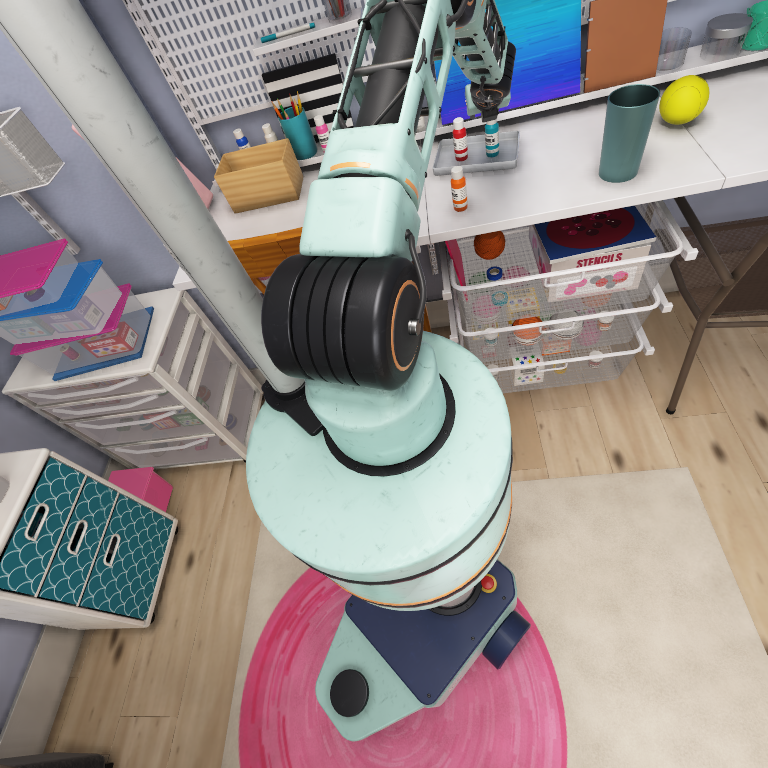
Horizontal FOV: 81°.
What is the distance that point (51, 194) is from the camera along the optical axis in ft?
4.22

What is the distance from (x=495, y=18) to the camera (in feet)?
2.27

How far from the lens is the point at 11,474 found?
1.22 m

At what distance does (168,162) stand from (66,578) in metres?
1.36

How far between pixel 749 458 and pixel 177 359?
74.98 inches

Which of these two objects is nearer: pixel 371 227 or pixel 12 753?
pixel 371 227

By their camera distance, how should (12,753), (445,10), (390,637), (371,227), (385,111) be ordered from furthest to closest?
(12,753)
(390,637)
(445,10)
(385,111)
(371,227)

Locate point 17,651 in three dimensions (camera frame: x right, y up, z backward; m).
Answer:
(-1.158, -0.845, -1.406)

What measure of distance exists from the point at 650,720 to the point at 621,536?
1.533ft

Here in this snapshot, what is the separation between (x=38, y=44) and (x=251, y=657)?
1.62 m

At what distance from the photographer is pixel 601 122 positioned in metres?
1.13

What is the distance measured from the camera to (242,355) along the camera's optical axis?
1887mm

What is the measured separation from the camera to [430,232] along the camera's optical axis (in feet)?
3.39

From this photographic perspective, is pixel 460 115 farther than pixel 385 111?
Yes

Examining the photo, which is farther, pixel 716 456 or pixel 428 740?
pixel 716 456

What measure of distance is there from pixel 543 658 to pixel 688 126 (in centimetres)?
142.7

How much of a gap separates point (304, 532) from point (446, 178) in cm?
97.9

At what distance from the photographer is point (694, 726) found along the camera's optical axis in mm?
1120

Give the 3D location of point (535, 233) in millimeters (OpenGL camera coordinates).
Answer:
(453, 450, -1331)

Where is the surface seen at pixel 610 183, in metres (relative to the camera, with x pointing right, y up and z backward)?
(0.503, 0.445, -0.988)

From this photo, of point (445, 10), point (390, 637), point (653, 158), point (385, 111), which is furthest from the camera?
point (390, 637)

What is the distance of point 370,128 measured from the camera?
0.41m

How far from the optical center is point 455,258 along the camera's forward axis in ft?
4.18
